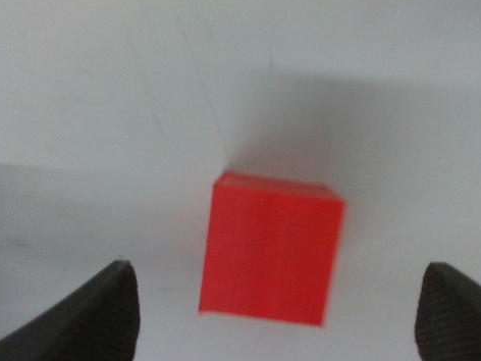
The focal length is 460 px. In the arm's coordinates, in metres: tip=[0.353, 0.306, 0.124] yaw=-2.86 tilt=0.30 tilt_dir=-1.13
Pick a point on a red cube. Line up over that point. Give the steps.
Red cube: pixel (274, 229)
Going straight down, the gripper lands at: (276, 253)
Offset right in the picture ≈ -0.001 m
Offset up in the picture ≈ 0.009 m
Picture right, in the arm's axes = (cos(yaw), sin(yaw)) = (cos(-2.86), sin(-2.86)) = (-0.961, -0.278)
Picture up, in the arm's axes = (-sin(yaw), cos(yaw)) = (0.278, -0.961)
Move = offset right * picture right + offset up * picture up = -0.001 * (-0.961, -0.278) + 0.009 * (0.278, -0.961) = (0.003, -0.008) m
Goal = tip + move = (0.353, 0.306) + (0.003, -0.008) = (0.356, 0.298) m
Distance to move = sqrt(0.003^2 + (-0.008)^2) = 0.009 m
Lined up to begin with (within 0.02 m)? 0.009 < 0.02, so yes
